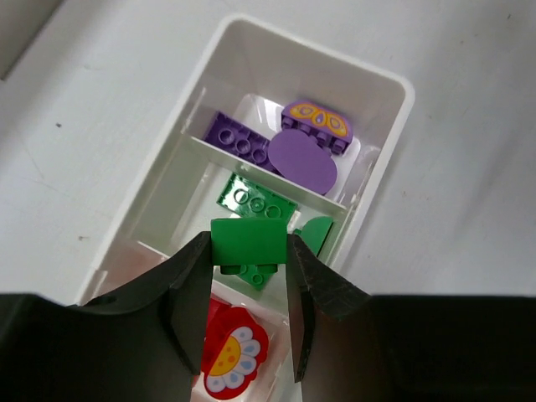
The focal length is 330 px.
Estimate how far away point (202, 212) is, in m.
0.301
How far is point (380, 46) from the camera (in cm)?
31.8
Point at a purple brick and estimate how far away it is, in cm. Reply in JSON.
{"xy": [226, 134], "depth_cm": 28.1}
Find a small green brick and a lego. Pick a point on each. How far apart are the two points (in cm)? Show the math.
Small green brick: pixel (244, 240), depth ≈ 13.7 cm
Lego: pixel (332, 131), depth ≈ 27.2 cm
Gap across the image ≈ 9.9 cm
Depth gap = 27.2 − 13.7 = 13.5 cm
Straight-line distance = √(gap across the image² + depth gap²) = √(9.9² + 13.5²) = 16.7 cm
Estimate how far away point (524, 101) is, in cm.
30.2
